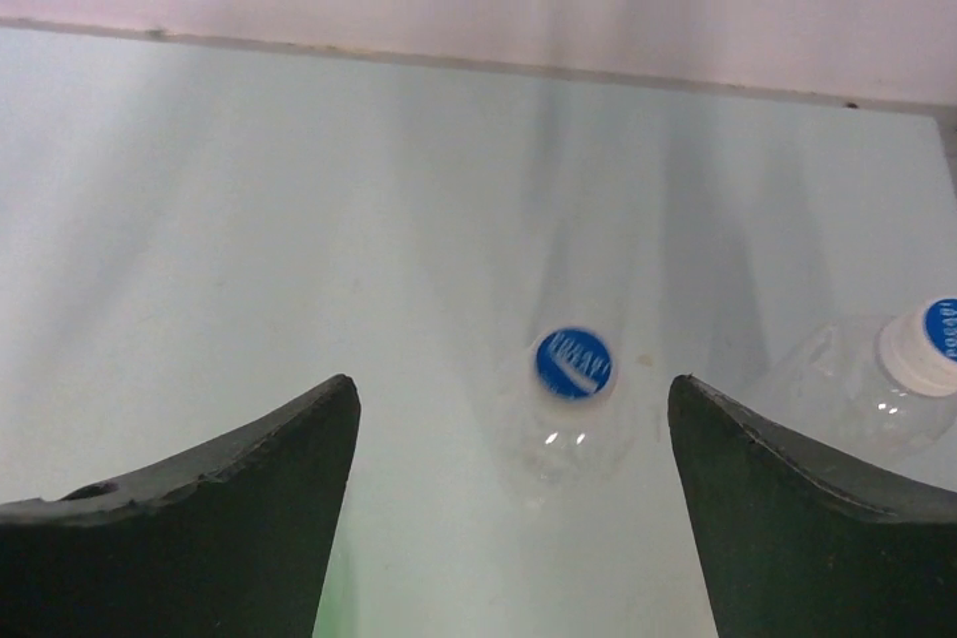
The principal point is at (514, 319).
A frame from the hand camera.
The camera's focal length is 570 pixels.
What would the camera-frame (x forward, y left, z up) coordinates of the bottle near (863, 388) be, in millimeters, if you shifted the origin to the gripper's fingertips?

(69, -135, -9)

